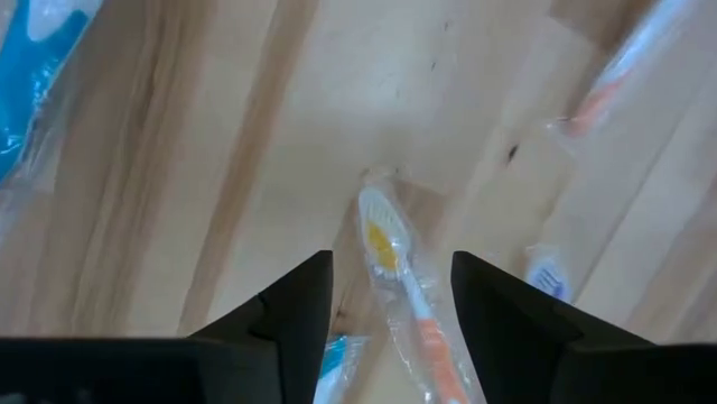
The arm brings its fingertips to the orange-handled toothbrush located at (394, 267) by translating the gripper 0.4 centimeters right, 1.9 centimeters down and 3.1 centimeters forward.
